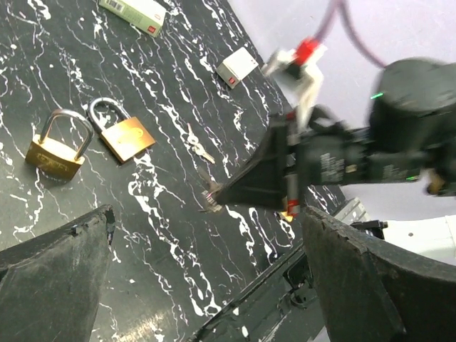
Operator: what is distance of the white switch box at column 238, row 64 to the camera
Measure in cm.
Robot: 67.1 centimetres
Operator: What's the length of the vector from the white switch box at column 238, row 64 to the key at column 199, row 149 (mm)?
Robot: 250 millimetres
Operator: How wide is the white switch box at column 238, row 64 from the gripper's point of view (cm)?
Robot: 5.7 centimetres
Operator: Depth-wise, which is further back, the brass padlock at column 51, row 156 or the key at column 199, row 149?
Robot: the key
